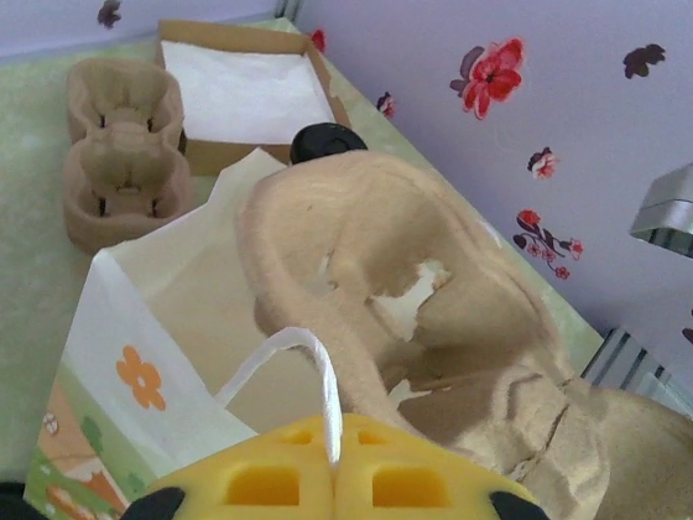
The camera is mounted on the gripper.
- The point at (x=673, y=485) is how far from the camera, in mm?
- 160 mm or so.
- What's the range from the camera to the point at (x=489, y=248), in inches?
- The camera is 7.1 in from the point at (x=489, y=248).
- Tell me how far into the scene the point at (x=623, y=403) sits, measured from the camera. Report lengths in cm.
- Estimated at 16.4 cm.
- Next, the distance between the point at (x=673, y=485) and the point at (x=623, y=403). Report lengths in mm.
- Estimated: 30 mm.
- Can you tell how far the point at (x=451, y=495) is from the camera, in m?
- Approximately 0.066 m.
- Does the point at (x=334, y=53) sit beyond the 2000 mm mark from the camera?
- No.
